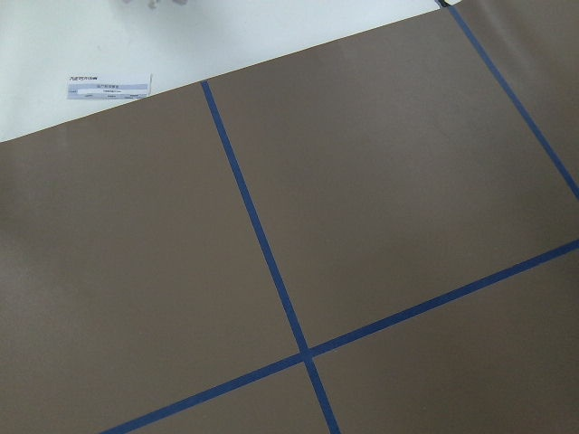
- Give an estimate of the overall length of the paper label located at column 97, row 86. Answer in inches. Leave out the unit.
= 5.5
